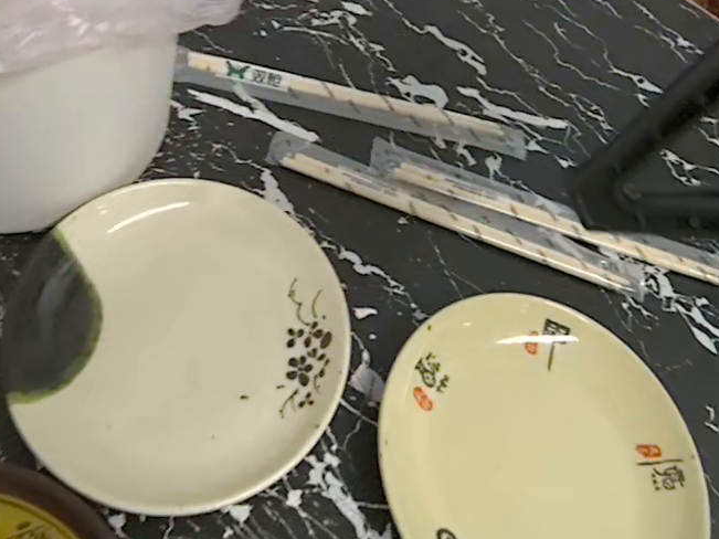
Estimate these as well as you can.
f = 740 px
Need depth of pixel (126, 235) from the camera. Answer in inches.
14.0 in
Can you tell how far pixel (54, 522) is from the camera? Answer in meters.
0.287 m
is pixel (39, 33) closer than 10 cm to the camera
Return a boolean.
false
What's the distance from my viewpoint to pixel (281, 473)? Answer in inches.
12.1 in
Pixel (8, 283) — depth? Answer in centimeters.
34.1 cm
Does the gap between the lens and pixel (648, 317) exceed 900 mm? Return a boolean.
false
